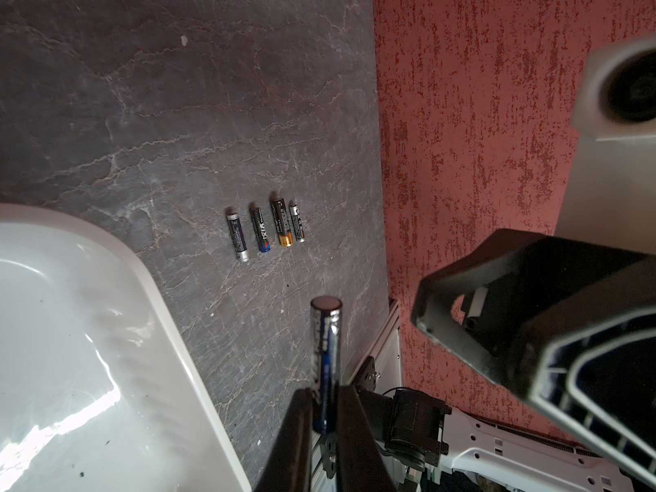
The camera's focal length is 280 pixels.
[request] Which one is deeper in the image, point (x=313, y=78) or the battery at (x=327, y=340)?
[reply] Point (x=313, y=78) is deeper.
